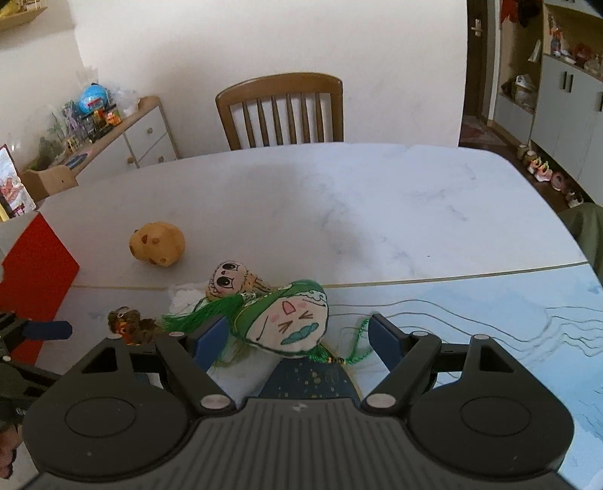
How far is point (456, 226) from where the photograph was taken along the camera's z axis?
0.284m

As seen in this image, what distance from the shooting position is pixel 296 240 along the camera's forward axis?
0.301m

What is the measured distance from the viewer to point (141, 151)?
0.879 m

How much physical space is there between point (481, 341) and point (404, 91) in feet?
3.731

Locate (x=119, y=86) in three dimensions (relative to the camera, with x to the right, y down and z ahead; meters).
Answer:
(-0.788, -0.725, 0.897)

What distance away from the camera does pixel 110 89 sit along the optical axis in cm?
89.6

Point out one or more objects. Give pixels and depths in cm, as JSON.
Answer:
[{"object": "small face charm", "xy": [230, 279], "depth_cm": 23.0}, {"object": "wooden chair", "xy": [282, 85], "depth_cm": 84.4}, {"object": "table", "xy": [339, 207], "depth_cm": 32.8}]

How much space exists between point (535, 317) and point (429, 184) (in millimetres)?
221

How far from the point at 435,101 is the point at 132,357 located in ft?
4.080

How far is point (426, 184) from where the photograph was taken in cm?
34.3

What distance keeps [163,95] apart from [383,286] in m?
1.181

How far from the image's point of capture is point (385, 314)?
8.90 inches

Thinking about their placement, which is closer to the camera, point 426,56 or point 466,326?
point 466,326

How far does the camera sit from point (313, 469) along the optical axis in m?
0.038

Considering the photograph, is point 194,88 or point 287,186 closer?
point 287,186

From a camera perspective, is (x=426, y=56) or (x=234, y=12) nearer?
(x=234, y=12)

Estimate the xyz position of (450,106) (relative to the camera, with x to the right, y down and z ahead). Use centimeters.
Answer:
(63.3, -60.9, 94.4)

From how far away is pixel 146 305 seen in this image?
0.263 metres
